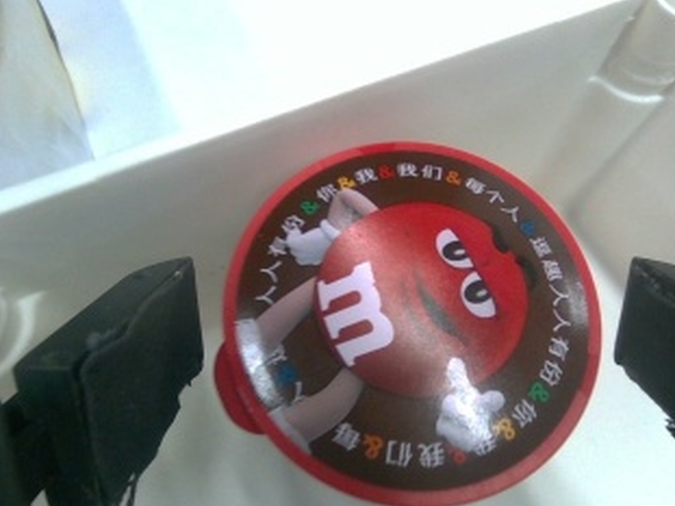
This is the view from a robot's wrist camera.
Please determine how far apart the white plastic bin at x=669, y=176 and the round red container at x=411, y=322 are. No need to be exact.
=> 11 centimeters.
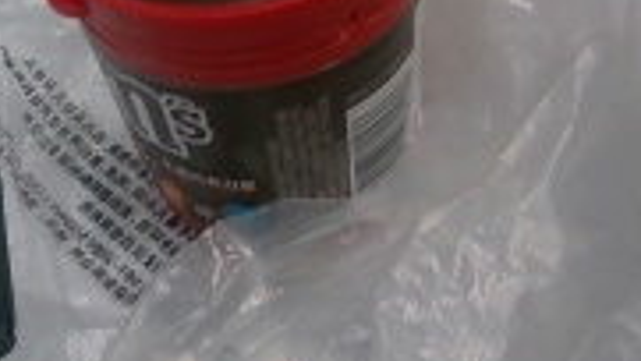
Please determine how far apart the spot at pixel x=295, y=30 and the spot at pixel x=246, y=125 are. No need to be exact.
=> 2 centimeters.
